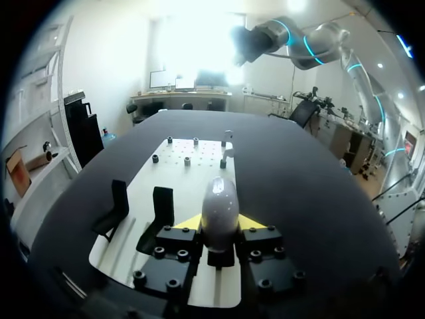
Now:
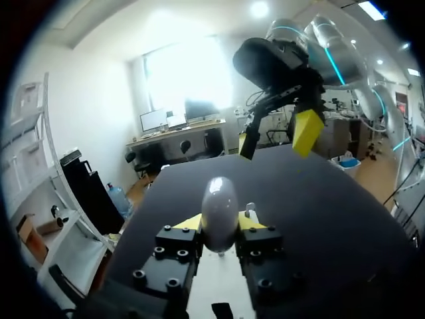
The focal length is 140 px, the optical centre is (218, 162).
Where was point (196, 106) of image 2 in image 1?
[208, 76]
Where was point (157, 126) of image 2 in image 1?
[165, 85]
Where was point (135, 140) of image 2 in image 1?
[140, 94]
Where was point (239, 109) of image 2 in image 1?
[248, 87]
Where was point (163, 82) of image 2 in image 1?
[182, 45]
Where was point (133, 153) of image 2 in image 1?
[135, 105]
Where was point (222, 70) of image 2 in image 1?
hidden
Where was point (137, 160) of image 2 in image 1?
[137, 113]
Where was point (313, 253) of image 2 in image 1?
[282, 190]
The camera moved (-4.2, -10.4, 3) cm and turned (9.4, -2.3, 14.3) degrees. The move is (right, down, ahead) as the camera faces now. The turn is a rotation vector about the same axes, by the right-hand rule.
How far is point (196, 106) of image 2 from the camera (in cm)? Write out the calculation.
Match in image 1: (208, 76)
Lens distortion: too large to triangulate
Depth by eye ≈ 227.0 cm
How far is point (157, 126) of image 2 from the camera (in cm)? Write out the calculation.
Match in image 1: (165, 85)
Lens distortion: too large to triangulate
Depth by eye ≈ 237.5 cm
